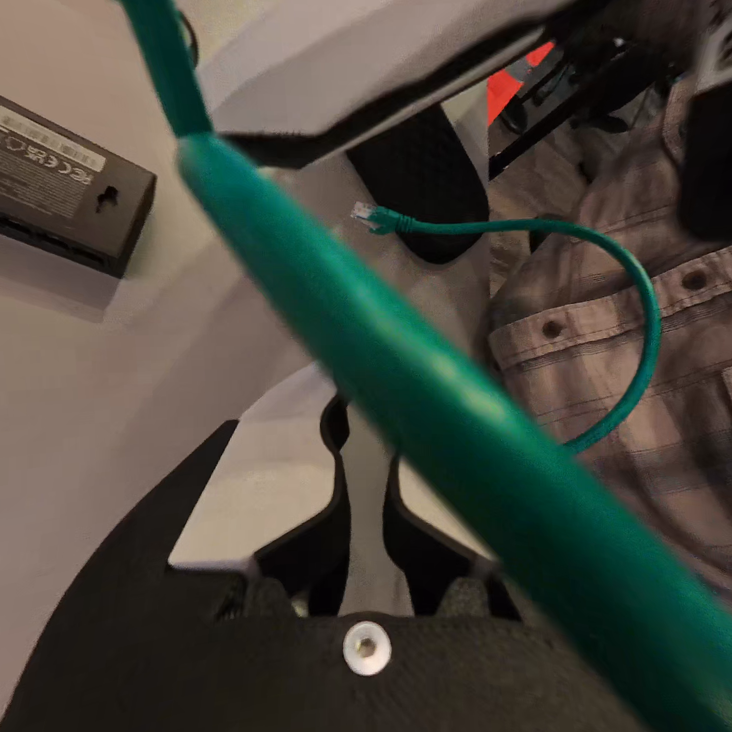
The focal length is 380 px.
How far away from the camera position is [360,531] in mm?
246

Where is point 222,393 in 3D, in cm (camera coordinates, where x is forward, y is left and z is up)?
(22.0, 8.2, -1.7)

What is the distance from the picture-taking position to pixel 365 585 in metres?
0.240

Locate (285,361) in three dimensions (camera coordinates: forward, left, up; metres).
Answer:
(0.245, 0.051, 0.002)

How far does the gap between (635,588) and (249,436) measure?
7.4cm

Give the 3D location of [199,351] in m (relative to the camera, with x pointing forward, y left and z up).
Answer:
(0.218, 0.094, 0.007)

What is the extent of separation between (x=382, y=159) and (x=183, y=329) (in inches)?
8.15

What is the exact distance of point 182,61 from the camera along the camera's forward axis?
63mm

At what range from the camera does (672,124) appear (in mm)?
284

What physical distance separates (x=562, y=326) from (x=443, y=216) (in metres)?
0.137

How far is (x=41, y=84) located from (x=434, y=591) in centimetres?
29.3

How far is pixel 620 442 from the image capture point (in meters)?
0.256

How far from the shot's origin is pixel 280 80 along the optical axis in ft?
0.224

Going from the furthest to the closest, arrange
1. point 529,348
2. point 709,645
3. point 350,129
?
point 529,348, point 350,129, point 709,645

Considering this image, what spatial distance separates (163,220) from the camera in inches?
8.82

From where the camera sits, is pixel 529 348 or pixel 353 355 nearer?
pixel 353 355

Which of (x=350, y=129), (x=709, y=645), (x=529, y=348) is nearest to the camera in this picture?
(x=709, y=645)

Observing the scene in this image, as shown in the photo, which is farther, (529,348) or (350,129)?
(529,348)

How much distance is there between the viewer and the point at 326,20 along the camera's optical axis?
0.208 feet

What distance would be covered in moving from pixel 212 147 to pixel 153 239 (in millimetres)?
182

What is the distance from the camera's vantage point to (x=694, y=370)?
24.4 cm

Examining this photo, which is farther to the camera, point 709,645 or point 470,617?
point 470,617

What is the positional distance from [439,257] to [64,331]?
26.8 centimetres
